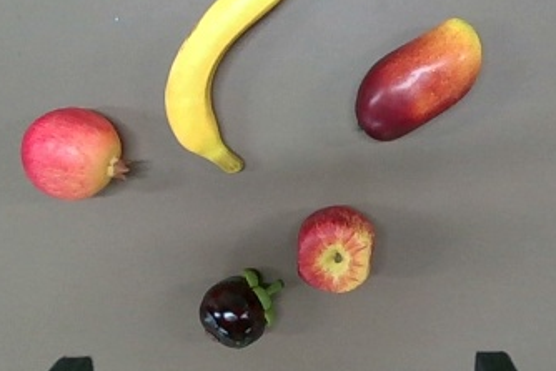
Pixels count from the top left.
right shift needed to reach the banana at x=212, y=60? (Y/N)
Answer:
N
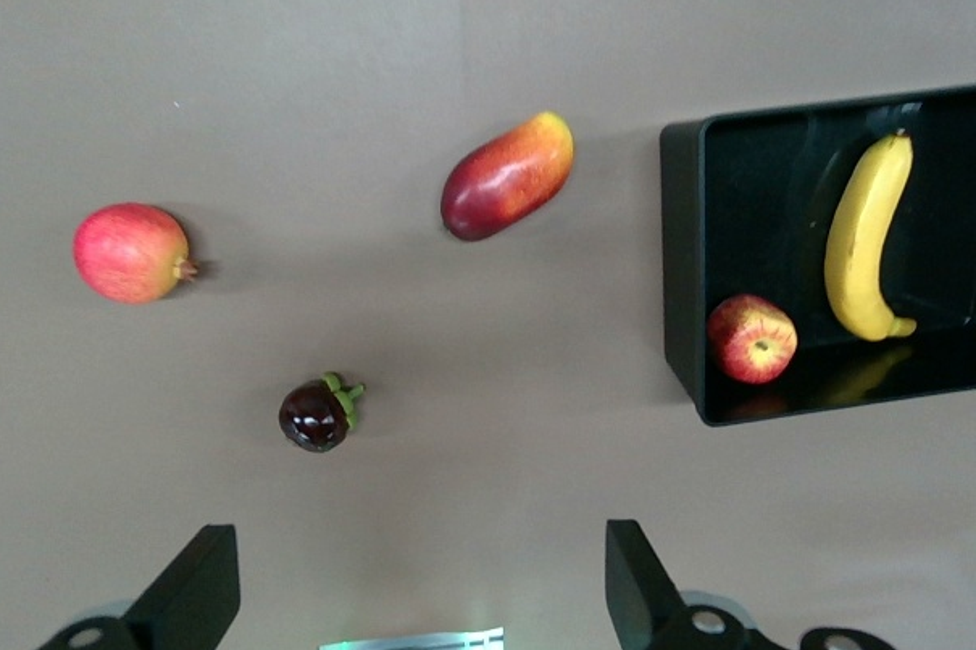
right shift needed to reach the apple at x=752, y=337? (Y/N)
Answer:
Y
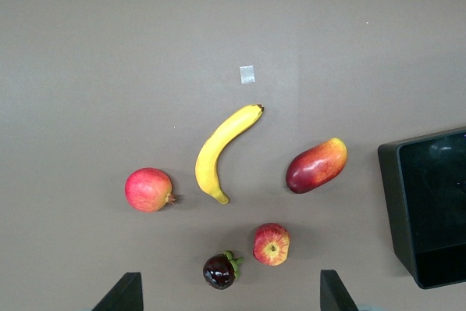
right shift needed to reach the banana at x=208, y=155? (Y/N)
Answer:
N
